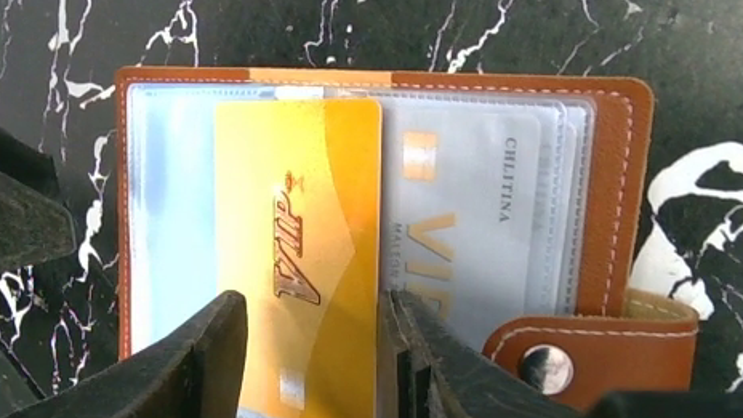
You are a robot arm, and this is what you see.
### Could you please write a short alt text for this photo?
A gripper reaches over an open brown card holder with cards inside, lying on a dark marbled surface.

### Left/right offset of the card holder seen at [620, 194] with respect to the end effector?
6.0 cm right

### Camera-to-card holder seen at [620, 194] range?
11.8 cm

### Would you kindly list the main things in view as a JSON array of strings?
["brown card holder", "gold VIP card", "silver-grey VIP card", "clear plastic sleeves", "snap button", "black gripper fingers", "black and white marbled surface"]

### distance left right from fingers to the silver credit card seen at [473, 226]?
3.5 cm right

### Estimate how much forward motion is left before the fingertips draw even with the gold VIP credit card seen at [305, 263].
1.2 cm

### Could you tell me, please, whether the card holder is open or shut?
It is open.

